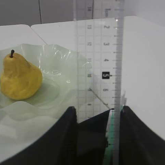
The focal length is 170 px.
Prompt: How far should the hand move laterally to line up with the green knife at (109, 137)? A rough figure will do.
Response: 0.01 meters to the right

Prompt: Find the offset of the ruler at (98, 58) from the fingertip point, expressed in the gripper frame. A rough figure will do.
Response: 0.00 meters to the right, then 0.04 meters up, then 0.01 meters forward

